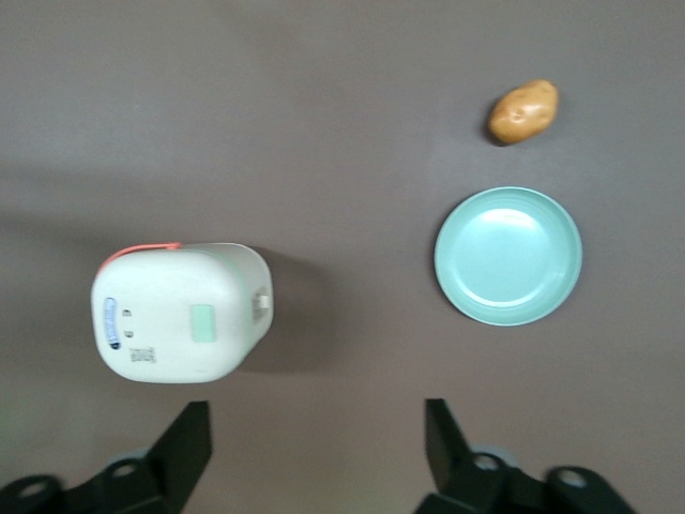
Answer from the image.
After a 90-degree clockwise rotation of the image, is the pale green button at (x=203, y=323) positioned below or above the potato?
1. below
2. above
2
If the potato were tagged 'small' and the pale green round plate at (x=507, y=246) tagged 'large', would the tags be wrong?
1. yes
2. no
2
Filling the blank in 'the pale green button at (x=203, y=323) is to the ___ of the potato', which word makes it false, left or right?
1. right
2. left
1
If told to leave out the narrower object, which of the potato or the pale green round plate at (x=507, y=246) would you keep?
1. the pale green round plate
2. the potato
1
